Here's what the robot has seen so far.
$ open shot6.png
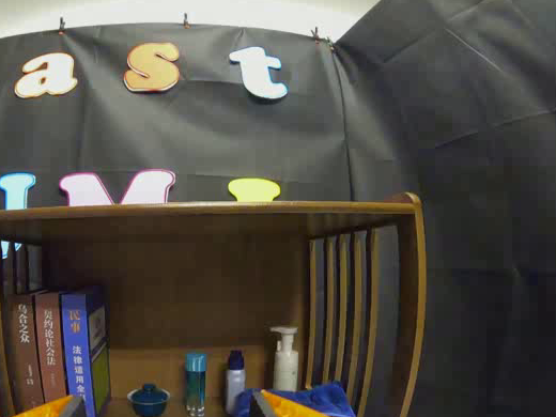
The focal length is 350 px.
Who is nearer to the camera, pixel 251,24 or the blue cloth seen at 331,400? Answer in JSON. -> {"estimate": "blue cloth seen at 331,400"}
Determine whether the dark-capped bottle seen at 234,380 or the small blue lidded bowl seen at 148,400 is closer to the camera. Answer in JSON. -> {"estimate": "small blue lidded bowl"}
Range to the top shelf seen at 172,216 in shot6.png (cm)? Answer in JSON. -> {"estimate_cm": 34.5}
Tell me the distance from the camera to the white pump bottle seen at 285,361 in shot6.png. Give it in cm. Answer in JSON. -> {"estimate_cm": 58.7}
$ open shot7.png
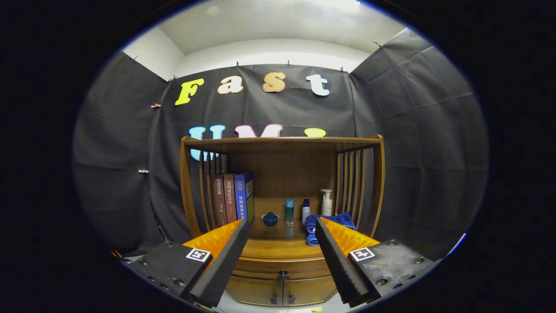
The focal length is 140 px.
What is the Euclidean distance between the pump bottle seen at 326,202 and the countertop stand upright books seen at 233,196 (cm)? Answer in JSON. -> {"estimate_cm": 39.5}
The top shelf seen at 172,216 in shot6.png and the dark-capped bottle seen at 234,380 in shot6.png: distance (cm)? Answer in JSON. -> {"estimate_cm": 38.7}
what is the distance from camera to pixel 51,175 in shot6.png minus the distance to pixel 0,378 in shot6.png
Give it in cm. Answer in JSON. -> {"estimate_cm": 60.9}
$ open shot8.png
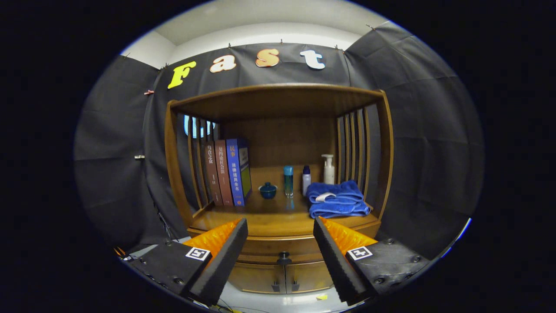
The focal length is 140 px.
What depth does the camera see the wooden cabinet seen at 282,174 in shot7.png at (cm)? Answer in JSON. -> {"estimate_cm": 68.9}
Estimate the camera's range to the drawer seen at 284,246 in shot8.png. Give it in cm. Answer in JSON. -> {"estimate_cm": 28.4}
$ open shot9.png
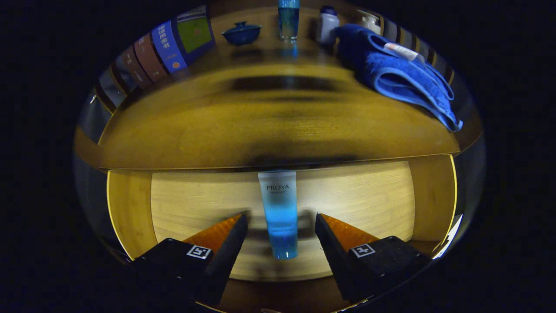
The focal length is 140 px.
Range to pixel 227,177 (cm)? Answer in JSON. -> {"estimate_cm": 16.8}
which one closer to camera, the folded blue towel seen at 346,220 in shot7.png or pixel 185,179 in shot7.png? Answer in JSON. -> {"estimate": "pixel 185,179 in shot7.png"}
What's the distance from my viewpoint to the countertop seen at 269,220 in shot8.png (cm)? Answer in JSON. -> {"estimate_cm": 38.1}
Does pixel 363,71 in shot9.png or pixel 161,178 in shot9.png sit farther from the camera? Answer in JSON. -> {"estimate": "pixel 161,178 in shot9.png"}
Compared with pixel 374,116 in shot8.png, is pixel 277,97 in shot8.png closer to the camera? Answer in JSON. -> {"estimate": true}
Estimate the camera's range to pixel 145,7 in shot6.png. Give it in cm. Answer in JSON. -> {"estimate_cm": 134.6}
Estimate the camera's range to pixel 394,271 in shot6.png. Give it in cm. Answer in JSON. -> {"estimate_cm": 105.8}
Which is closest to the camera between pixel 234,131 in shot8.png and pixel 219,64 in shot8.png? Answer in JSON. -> {"estimate": "pixel 234,131 in shot8.png"}
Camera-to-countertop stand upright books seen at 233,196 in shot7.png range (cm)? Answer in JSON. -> {"estimate_cm": 50.7}
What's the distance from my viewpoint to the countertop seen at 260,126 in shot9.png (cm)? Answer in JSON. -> {"estimate_cm": 8.0}
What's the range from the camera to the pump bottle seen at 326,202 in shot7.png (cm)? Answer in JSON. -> {"estimate_cm": 58.3}
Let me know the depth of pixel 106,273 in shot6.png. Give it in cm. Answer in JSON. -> {"estimate_cm": 60.8}
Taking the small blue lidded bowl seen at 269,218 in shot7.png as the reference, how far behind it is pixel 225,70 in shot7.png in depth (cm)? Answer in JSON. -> {"estimate_cm": 64.0}
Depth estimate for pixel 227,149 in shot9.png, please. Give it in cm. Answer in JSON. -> {"estimate_cm": 7.5}
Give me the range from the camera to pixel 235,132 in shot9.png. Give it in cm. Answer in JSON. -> {"estimate_cm": 7.9}
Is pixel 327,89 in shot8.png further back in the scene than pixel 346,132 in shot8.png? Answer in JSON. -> {"estimate": false}
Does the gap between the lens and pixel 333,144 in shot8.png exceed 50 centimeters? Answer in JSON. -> {"estimate": true}
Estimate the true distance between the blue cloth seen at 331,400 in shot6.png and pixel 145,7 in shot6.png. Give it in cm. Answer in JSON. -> {"estimate_cm": 182.8}
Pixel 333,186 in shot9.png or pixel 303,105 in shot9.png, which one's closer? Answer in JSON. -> {"estimate": "pixel 303,105 in shot9.png"}
